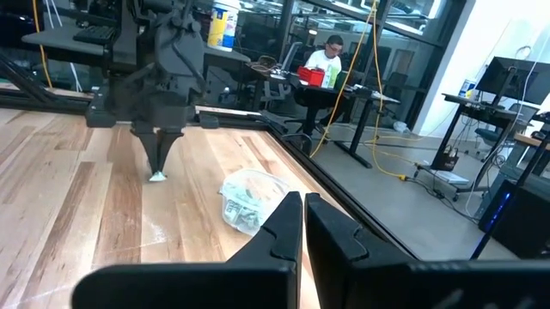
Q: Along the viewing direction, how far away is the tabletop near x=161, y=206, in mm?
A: 385
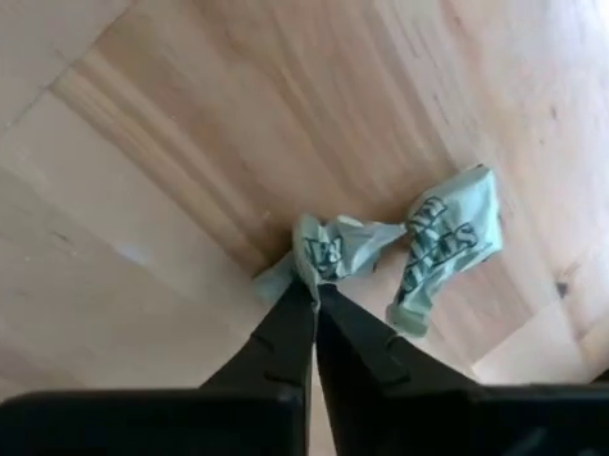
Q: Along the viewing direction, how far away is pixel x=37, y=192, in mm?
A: 76
